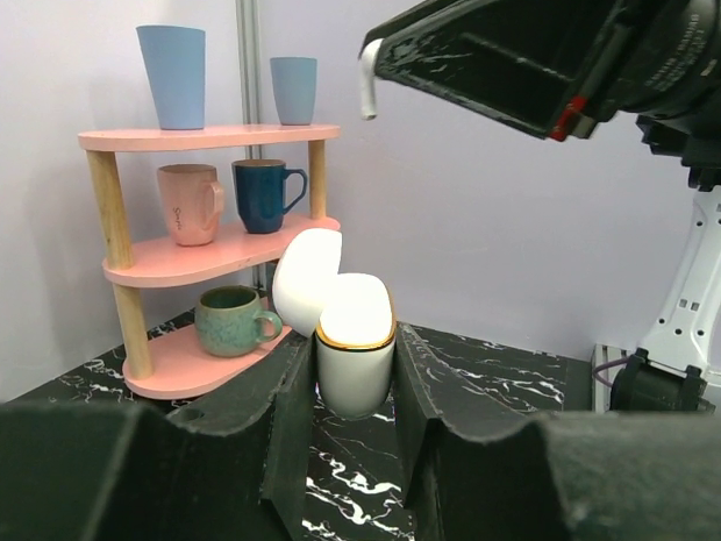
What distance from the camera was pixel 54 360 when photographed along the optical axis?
0.681m

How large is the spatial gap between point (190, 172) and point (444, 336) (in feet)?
1.682

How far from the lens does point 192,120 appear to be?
642mm

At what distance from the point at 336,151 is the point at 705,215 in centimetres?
63.1

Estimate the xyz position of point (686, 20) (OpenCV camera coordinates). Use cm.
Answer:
(13.3, -10.2, 18.4)

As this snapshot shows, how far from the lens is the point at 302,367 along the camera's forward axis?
0.104 metres

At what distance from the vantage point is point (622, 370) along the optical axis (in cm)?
49.3

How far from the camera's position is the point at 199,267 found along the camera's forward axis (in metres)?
0.600

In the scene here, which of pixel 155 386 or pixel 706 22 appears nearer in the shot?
pixel 706 22

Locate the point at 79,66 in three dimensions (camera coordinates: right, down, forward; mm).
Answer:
(-400, -290, 640)

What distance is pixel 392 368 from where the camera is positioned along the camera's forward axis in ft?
0.406

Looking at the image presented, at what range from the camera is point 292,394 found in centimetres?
8.7

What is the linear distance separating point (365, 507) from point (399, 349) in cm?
42.7

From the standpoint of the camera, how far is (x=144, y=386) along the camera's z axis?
2.034 feet

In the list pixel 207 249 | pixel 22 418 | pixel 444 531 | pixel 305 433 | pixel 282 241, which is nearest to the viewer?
pixel 22 418

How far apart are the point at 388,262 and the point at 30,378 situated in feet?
2.084

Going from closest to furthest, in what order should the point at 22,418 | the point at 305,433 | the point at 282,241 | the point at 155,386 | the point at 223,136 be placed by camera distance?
the point at 22,418
the point at 305,433
the point at 223,136
the point at 155,386
the point at 282,241

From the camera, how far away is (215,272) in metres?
0.604

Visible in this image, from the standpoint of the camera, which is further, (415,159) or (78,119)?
(415,159)

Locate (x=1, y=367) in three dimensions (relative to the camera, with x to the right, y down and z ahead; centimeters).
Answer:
(-49.6, 13.3, 61.6)

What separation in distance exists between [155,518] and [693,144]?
1.158 feet

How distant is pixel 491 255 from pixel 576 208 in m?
0.164

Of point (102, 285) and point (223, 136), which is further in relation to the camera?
point (102, 285)
